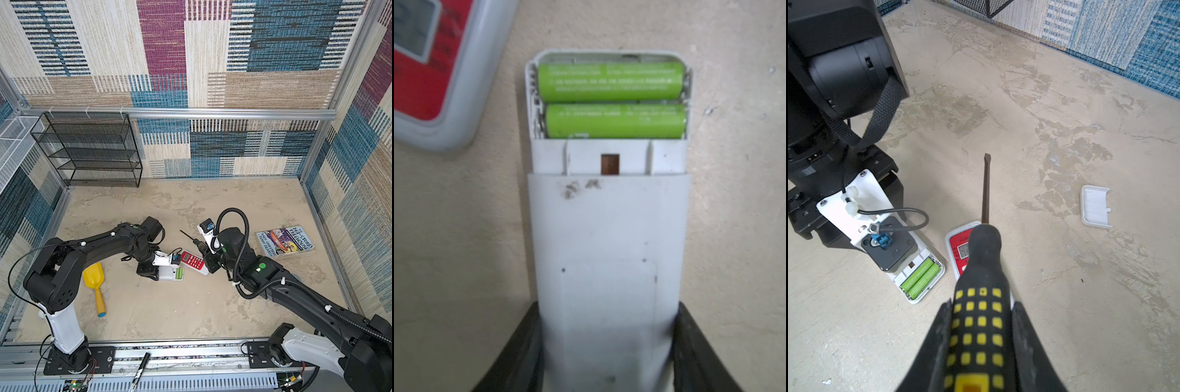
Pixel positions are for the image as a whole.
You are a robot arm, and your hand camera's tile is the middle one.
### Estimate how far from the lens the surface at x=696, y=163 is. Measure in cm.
8.3cm

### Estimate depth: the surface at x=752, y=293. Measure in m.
0.096m

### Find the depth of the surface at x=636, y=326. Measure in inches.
3.0in

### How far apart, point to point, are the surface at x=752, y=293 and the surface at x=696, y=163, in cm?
6.4cm

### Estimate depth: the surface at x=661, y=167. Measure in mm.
68mm

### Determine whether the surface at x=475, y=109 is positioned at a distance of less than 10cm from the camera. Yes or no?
yes

